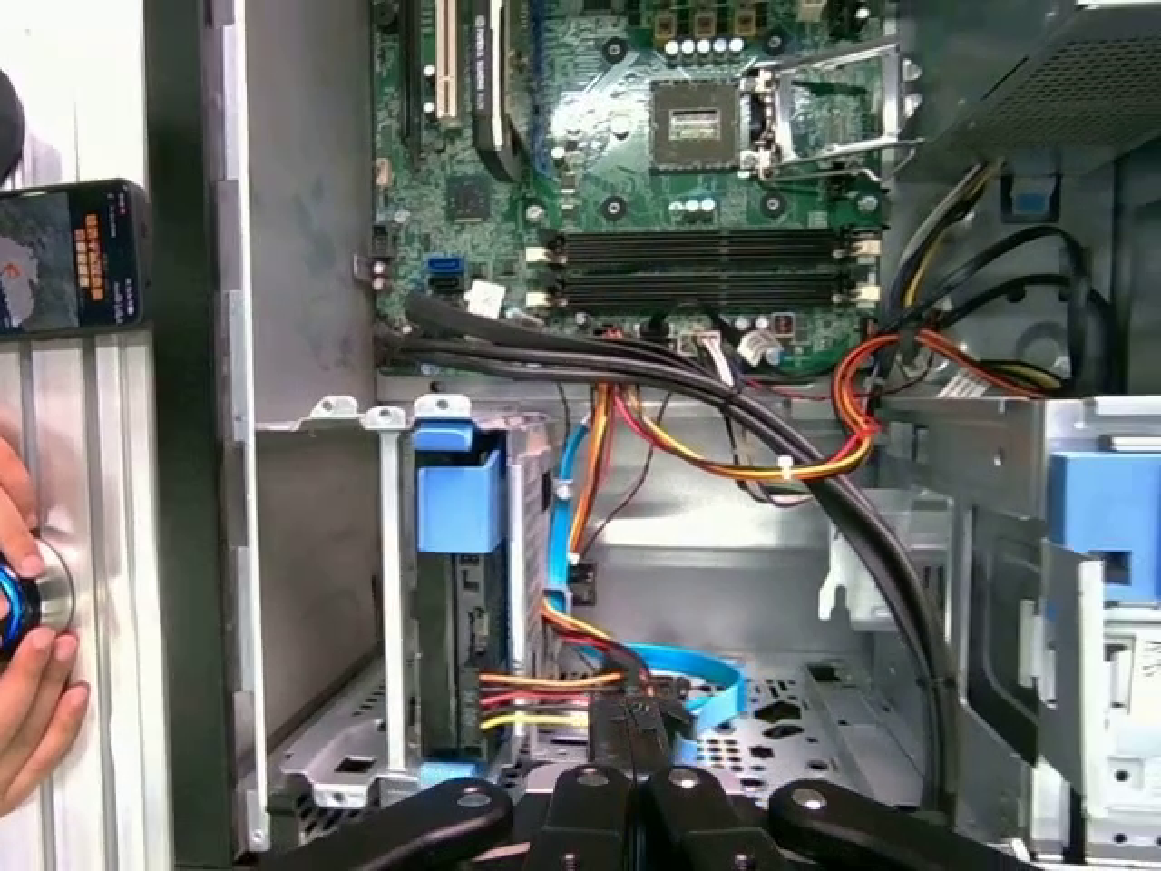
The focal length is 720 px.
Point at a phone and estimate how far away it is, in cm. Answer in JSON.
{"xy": [75, 240], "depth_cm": 38.0}
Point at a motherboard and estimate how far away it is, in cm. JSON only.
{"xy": [626, 167], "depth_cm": 34.4}
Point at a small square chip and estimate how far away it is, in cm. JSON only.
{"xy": [695, 127], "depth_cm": 33.8}
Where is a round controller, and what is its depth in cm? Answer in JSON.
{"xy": [39, 599], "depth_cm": 39.0}
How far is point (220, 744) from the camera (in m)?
0.211
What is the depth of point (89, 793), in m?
0.410
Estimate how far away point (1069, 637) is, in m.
0.171
